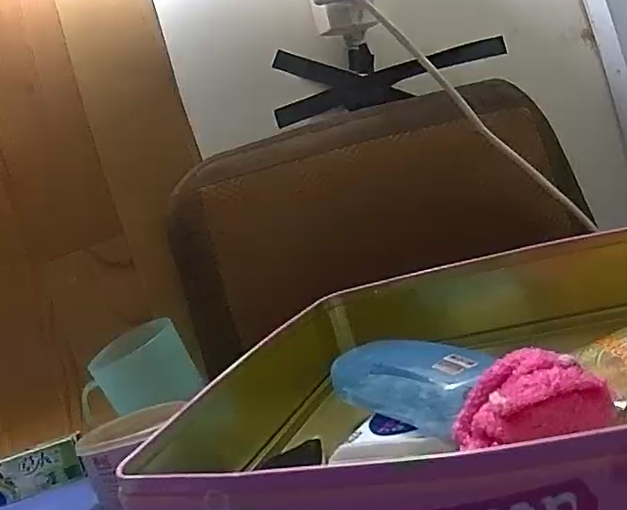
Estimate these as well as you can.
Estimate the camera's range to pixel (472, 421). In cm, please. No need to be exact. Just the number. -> 29
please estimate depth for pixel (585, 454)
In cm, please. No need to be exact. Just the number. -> 19
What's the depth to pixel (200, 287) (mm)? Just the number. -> 598
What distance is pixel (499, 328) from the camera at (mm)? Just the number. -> 504
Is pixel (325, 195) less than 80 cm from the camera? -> Yep
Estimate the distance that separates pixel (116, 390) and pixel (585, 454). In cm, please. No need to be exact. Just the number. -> 40
